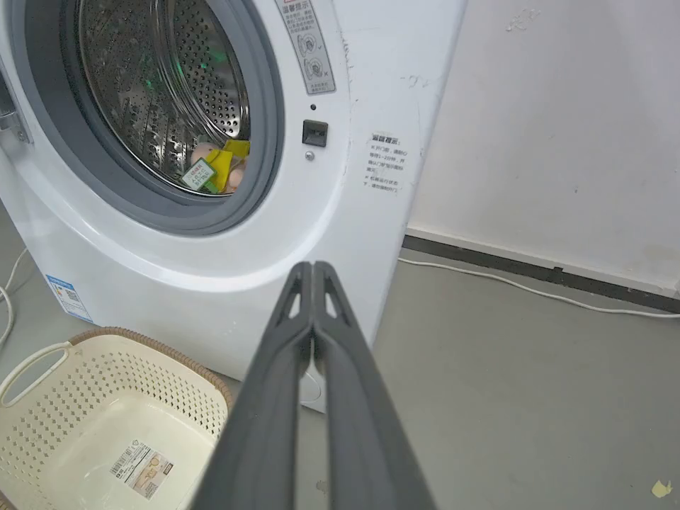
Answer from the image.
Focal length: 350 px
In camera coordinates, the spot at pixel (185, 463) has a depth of 505 millimetres.
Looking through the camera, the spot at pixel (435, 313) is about 812 millimetres away.
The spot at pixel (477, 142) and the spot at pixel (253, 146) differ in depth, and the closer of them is the spot at pixel (253, 146).
